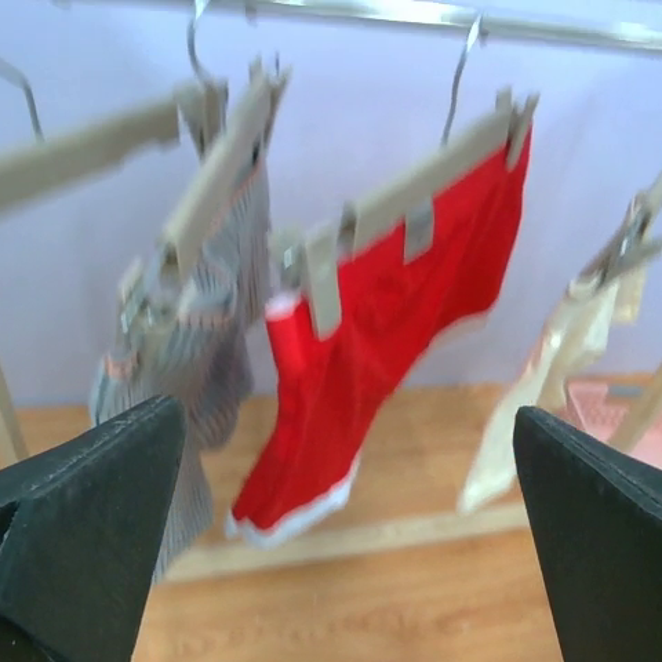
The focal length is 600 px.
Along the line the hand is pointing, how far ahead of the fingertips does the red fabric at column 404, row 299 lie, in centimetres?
20.8 centimeters.
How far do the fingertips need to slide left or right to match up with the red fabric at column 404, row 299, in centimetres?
3.9 centimeters to the right.
